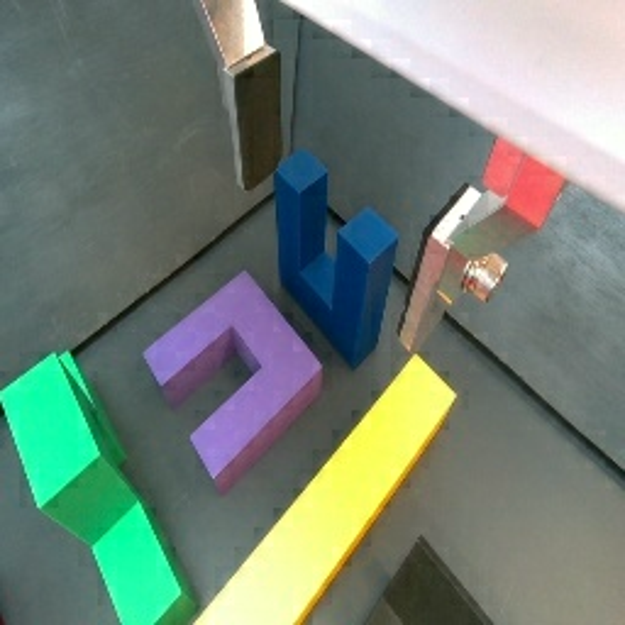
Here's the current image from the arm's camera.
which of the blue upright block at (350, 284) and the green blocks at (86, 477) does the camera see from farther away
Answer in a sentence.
Of the blue upright block at (350, 284) and the green blocks at (86, 477), the one farther from the camera is the blue upright block.
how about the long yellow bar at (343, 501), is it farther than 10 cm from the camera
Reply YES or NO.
YES
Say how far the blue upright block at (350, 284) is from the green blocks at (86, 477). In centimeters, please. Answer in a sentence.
The vector from the blue upright block at (350, 284) to the green blocks at (86, 477) has a length of 18.2 cm.
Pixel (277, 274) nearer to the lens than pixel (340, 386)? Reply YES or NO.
NO
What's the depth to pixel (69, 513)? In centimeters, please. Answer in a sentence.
From the viewpoint of this photo, pixel (69, 513) is 19.2 cm away.
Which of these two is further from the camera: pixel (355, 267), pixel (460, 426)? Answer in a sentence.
Looking at pixel (355, 267) and pixel (460, 426), the one further back is pixel (460, 426).
